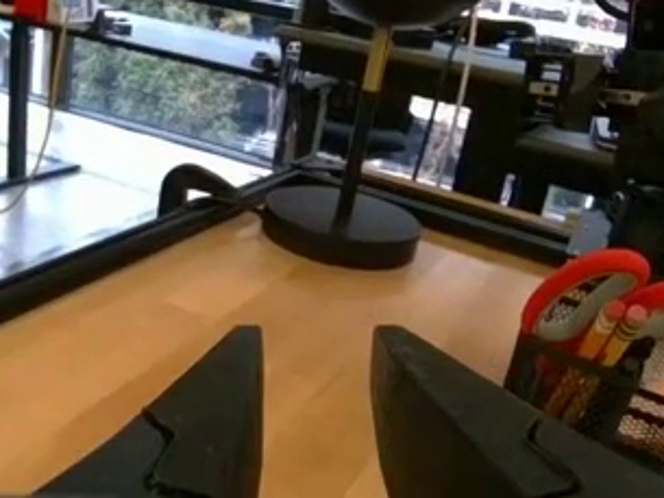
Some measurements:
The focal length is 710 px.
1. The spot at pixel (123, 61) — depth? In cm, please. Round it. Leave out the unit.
366
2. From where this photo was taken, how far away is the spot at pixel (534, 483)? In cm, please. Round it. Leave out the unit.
6
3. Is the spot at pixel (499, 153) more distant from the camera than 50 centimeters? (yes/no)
Yes.
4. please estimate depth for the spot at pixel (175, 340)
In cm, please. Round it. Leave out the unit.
46
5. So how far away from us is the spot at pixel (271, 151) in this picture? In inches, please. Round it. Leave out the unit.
140
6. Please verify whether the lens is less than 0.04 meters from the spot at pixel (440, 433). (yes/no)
No.
